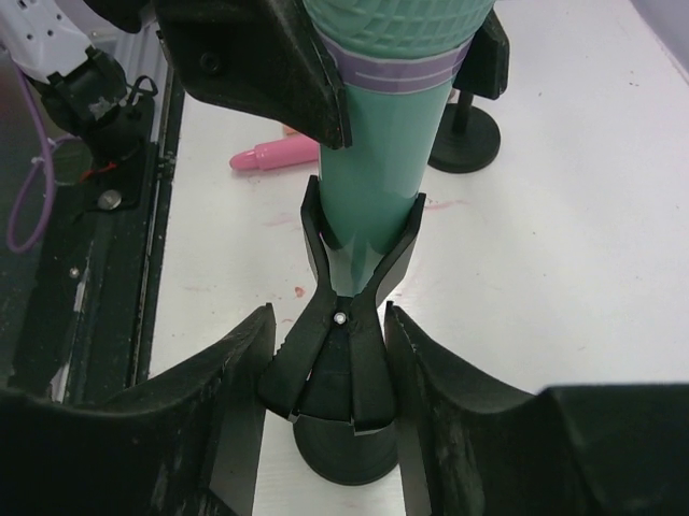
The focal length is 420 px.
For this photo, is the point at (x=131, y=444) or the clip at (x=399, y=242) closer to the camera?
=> point at (x=131, y=444)
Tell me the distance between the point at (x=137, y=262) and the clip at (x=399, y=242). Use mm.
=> 438
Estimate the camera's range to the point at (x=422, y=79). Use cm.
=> 8.9
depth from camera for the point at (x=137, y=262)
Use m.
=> 0.491
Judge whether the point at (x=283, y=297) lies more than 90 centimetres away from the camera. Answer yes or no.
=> no
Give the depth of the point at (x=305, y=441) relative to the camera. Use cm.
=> 38.1
